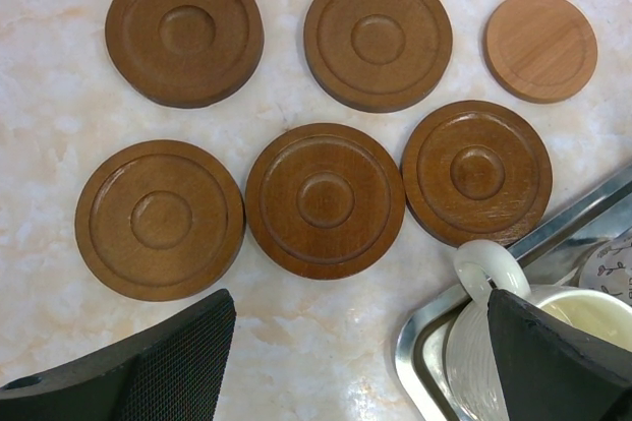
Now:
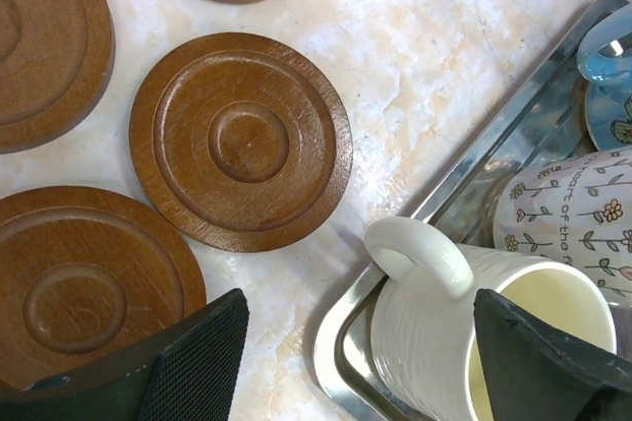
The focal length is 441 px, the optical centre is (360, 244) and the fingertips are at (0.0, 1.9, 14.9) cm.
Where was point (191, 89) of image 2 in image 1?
[462, 125]
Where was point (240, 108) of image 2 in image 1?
[484, 151]
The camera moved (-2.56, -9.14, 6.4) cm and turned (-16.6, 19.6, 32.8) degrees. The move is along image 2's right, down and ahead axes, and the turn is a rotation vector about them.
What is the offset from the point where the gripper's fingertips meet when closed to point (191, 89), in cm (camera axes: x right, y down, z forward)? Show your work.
Match in image 1: (462, 125)
Lens distortion: small
Without the rotation = (462, 125) rotated by (16.6, -19.6, -32.8) degrees = (187, -22)
Parallax in y = -22 - 89 = -111 px
Pixels from centre = -22 - 244 = -266 px
Depth = (focal length * move down - pixels from centre * move ahead) / parallax = (441 * (-9.14) - (-266) * 6.4) / (-111) = (-4030.74 - (-1702.4)) / (-111) = -2328.34 / (-111) = 21.0 cm
Right of the camera = (x - centre x) * depth / focal length = (191 - 360) * 21.0 / 441 = -8.0 cm
Down from the camera = (y - centre y) * depth / focal length = (89 - 244) * 21.0 / 441 = -7.4 cm
Offset = (right, down, depth) - fingertips = (-8.0, -7.4, 21.0) - (0.0, 1.9, 14.9) = (-8.0, -9.3, 6.1) cm
If I closed now, would that point be between the fingertips? no
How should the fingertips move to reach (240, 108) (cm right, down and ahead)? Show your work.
Match in image 1: (484, 151)
Lens distortion: small
Without the rotation = (484, 151) rotated by (16.6, -19.6, -32.8) degrees = (226, -3)
Parallax in y = -3 - 108 = -111 px
Pixels from centre = -3 - 244 = -247 px
Depth = (focal length * move down - pixels from centre * move ahead) / parallax = (441 * (-9.14) - (-247) * 6.4) / (-111) = (-4030.74 - (-1580.8)) / (-111) = -2449.94 / (-111) = 22.1 cm
Right of the camera = (x - centre x) * depth / focal length = (240 - 360) * 22.1 / 441 = -6.0 cm
Down from the camera = (y - centre y) * depth / focal length = (108 - 244) * 22.1 / 441 = -6.8 cm
Offset = (right, down, depth) - fingertips = (-6.0, -6.8, 22.1) - (0.0, 1.9, 14.9) = (-6.0, -8.7, 7.2) cm
If I closed now, would that point be between the fingertips? no
